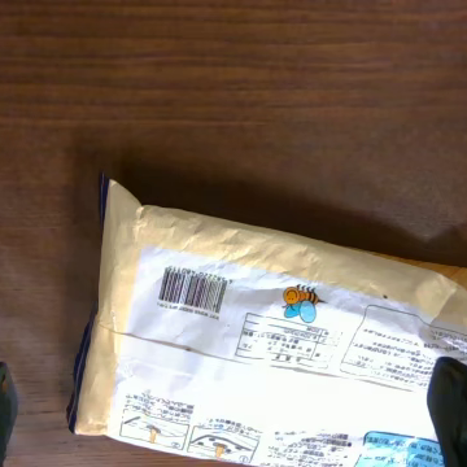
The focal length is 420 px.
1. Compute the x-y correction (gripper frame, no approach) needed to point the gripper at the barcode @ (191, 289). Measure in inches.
Left: 0.5 inches, then down: 0.8 inches.
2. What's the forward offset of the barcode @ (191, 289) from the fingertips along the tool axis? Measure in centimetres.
6.9 centimetres.
